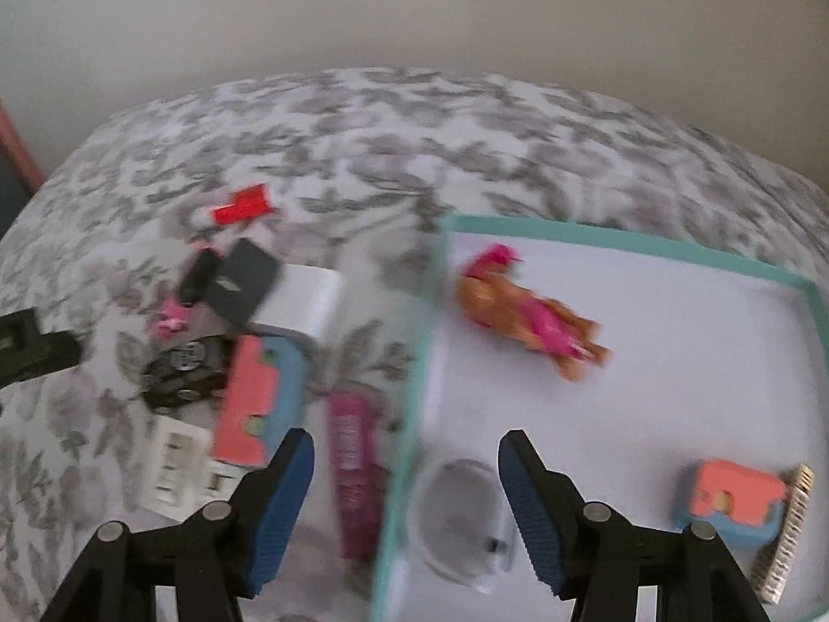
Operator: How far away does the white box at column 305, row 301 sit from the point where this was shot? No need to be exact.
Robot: 20 centimetres
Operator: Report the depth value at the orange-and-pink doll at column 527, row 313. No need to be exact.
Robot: 16 centimetres
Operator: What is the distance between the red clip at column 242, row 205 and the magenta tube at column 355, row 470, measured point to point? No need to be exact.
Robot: 21 centimetres
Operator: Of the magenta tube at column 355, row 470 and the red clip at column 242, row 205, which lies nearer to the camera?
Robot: the magenta tube
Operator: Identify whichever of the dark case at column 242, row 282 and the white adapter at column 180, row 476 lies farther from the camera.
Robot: the dark case
